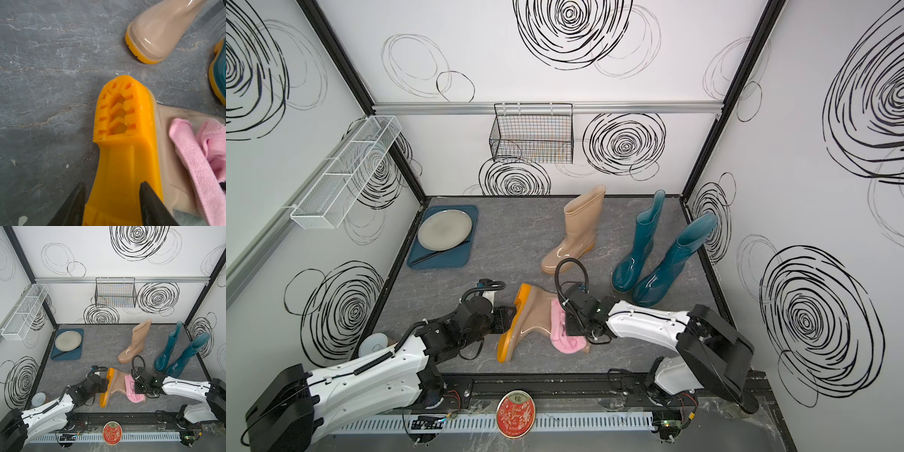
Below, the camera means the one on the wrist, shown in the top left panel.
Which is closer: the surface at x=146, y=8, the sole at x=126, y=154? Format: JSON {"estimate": "sole at x=126, y=154"}
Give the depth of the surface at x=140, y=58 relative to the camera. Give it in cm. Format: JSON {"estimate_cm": 21.8}
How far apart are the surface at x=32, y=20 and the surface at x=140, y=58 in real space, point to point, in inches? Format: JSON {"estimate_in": 6.4}
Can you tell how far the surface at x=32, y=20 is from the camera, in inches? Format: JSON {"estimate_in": 6.5}
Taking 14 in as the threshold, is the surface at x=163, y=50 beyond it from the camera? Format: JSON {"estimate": false}
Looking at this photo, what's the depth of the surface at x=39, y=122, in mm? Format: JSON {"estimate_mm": 140}
